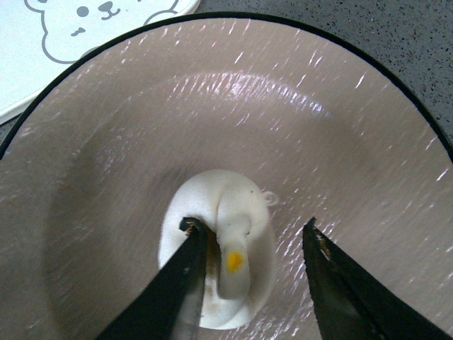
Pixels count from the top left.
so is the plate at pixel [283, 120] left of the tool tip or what No
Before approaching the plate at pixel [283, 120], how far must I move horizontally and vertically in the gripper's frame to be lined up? Right by 0.8 inches, up by 0.8 inches
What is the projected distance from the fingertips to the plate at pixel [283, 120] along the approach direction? 2.3 inches
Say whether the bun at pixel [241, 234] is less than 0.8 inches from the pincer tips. Yes
